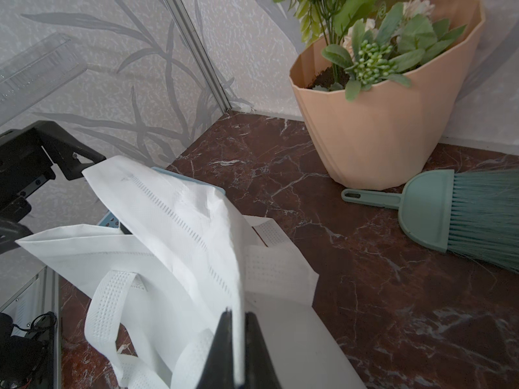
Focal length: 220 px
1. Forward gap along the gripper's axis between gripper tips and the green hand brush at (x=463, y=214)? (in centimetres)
Approximately 17.3 cm.
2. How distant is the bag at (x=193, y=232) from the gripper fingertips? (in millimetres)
The fingertips are 52 mm from the bag at (x=193, y=232).
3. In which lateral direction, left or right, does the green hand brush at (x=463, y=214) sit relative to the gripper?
Right, judging by the image.
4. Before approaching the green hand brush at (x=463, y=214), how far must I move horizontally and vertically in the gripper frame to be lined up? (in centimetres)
The sideways and vertical offset from the gripper's axis to the green hand brush at (x=463, y=214) is 27.9 cm right and 5.1 cm down.
